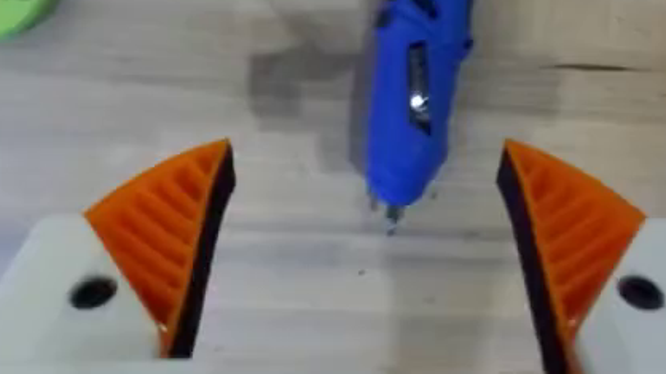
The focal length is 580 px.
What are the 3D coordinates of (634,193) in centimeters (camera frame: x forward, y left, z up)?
(39.2, -20.6, -0.4)

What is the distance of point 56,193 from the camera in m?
0.370

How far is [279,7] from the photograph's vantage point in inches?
13.32

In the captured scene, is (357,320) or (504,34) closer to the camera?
(504,34)

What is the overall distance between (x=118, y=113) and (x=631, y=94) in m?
0.323

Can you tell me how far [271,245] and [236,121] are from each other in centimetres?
8.7

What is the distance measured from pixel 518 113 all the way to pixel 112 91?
0.826 ft

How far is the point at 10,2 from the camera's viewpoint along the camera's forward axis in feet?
1.020

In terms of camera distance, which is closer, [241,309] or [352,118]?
[352,118]

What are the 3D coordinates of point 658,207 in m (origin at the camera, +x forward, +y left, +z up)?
(0.396, -0.224, -0.014)

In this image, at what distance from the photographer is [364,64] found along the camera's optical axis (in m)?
0.352

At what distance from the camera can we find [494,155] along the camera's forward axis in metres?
0.377

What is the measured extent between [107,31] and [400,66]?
0.172 metres

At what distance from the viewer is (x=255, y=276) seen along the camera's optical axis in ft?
1.304

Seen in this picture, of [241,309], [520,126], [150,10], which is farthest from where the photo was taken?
[241,309]

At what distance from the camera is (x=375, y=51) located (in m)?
0.324

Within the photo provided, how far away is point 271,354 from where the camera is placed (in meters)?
0.419

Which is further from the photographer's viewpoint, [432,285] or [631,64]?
[432,285]

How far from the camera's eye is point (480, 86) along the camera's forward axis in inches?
14.20

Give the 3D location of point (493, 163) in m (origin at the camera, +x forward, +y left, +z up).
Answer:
(0.379, -0.105, 0.016)

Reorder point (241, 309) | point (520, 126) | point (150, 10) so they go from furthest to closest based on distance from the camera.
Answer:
point (241, 309), point (520, 126), point (150, 10)

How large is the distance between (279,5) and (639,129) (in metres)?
0.247

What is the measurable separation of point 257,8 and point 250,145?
84mm
